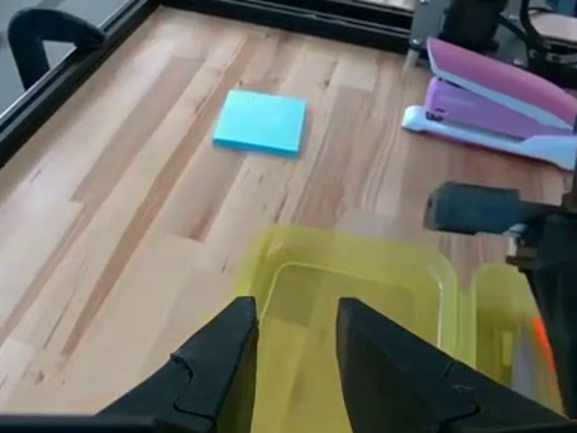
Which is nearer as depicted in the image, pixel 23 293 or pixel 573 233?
pixel 573 233

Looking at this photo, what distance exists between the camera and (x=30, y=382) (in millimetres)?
276

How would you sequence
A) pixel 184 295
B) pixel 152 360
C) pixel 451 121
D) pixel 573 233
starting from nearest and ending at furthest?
pixel 573 233 < pixel 152 360 < pixel 184 295 < pixel 451 121

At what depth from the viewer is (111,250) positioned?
34.3 cm

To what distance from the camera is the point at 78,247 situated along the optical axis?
34.2 centimetres

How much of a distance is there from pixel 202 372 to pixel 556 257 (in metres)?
0.20

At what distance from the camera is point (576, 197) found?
22.0 cm

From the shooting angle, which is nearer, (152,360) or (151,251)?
(152,360)

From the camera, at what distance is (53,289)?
1.042 feet

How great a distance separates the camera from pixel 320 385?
293 mm

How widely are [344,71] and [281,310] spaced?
0.31 meters

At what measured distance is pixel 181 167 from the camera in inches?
15.94

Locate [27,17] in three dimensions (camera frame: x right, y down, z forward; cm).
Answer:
(-25.4, -19.4, 46.6)

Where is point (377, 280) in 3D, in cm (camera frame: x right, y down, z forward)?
(6.3, 4.6, 34.8)

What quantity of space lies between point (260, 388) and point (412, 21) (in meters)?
0.48

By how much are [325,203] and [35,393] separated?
0.802ft

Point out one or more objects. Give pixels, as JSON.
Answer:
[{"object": "case", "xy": [355, 287]}]

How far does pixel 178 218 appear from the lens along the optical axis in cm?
36.8
